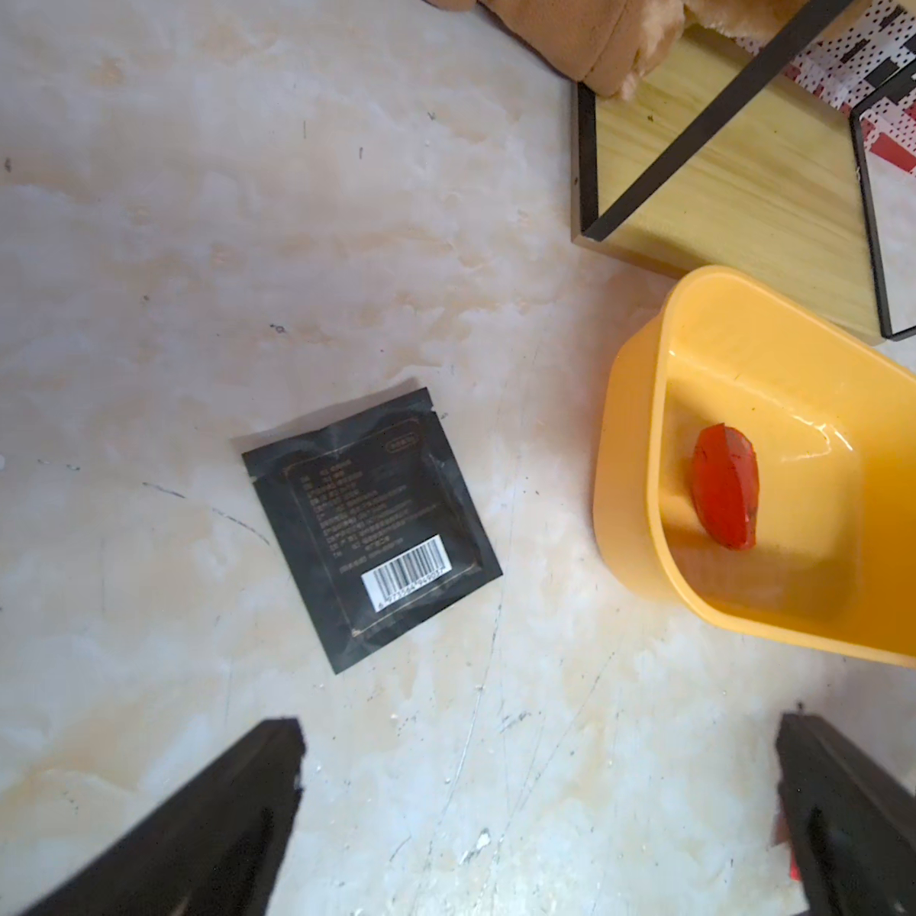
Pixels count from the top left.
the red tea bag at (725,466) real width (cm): 3
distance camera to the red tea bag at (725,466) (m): 0.25
